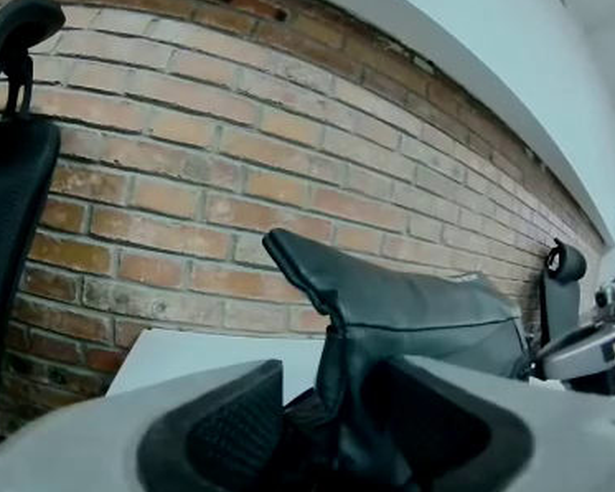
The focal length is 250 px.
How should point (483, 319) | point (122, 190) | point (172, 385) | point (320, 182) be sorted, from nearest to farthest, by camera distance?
point (172, 385) → point (483, 319) → point (122, 190) → point (320, 182)

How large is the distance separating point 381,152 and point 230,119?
1.022 feet

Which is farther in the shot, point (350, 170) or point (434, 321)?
point (350, 170)

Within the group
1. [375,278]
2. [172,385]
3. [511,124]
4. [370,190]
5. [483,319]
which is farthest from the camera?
[511,124]

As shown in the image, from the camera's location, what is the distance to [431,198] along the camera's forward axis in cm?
55.8

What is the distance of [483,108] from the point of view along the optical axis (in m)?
0.599

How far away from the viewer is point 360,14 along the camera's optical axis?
15.65 inches

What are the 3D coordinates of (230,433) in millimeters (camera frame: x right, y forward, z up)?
(-25, 65, -57)

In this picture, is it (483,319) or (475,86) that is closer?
(483,319)

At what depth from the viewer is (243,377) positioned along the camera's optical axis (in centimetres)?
8.2

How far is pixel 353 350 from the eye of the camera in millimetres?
91

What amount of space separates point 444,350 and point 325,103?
476 mm

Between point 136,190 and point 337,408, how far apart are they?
42.7cm

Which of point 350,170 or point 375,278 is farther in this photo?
point 350,170

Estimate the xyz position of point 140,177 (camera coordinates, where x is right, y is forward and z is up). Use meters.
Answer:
(-0.271, 0.363, 0.109)

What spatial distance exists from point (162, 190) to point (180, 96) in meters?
0.162

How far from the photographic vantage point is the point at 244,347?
1.369 feet

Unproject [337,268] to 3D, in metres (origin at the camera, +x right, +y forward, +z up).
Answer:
(0.013, 0.110, -0.010)

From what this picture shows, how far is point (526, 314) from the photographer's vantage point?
81.7cm

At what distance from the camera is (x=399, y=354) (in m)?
0.102

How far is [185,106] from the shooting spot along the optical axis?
0.372 m

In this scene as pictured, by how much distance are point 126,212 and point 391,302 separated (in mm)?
424

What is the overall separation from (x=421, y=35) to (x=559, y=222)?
1174 millimetres
